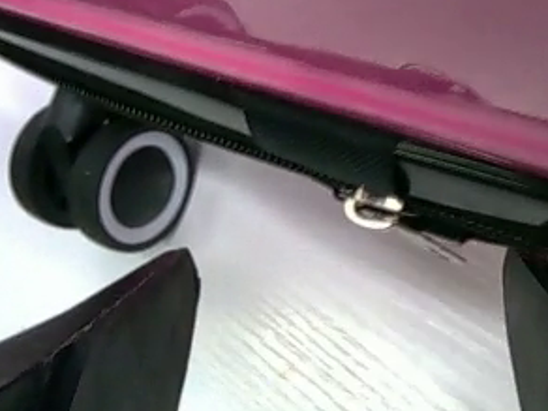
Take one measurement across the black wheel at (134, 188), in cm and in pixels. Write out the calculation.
Actual size ≈ 4.7 cm
Edge pixels: (73, 170), (186, 204)
Apparent size = √((186 − 73)² + (204 − 170)²) = 118 px
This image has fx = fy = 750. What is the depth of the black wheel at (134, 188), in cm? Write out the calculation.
Distance from the camera = focal length × actual size ÷ apparent size = 750 × 4.7 ÷ 118 = 29.9 cm
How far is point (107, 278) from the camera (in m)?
0.32
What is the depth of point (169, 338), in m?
0.13
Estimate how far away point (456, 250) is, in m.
0.26
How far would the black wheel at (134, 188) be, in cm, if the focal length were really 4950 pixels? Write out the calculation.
Distance from the camera = focal length × actual size ÷ apparent size = 4950 × 4.7 ÷ 118 = 197.2 cm
